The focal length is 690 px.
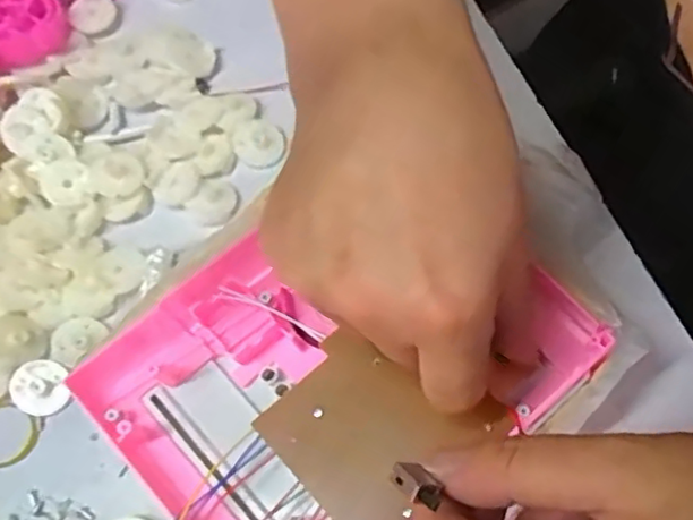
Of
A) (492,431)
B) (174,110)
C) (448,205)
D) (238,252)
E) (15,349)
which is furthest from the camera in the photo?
(174,110)

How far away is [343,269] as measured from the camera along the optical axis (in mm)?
200

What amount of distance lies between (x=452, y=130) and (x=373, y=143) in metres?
0.022

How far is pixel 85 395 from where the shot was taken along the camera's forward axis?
0.284 metres

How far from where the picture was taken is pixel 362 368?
269mm

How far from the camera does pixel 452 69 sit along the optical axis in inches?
8.14

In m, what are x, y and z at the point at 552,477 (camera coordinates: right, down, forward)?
(0.053, 0.056, 0.168)

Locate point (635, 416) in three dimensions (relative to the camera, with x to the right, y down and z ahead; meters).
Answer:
(0.125, 0.067, 0.276)

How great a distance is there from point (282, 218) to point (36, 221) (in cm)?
18.6

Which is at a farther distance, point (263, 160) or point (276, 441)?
point (263, 160)

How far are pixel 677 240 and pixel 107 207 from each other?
0.933ft

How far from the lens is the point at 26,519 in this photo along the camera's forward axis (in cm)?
31.4

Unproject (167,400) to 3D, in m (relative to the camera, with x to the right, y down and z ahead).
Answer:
(-0.066, 0.056, 0.287)

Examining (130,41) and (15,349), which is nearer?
(15,349)

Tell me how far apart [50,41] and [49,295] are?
0.138 metres

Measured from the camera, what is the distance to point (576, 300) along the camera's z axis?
0.262m

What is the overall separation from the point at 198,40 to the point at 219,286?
16.2cm

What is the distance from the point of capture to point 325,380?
269 mm

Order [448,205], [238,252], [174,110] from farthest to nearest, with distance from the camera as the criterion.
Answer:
[174,110] → [238,252] → [448,205]

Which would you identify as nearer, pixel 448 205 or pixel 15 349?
pixel 448 205

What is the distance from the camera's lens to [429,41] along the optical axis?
0.691 feet

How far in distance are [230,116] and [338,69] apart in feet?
0.551

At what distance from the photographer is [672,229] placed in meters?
0.349
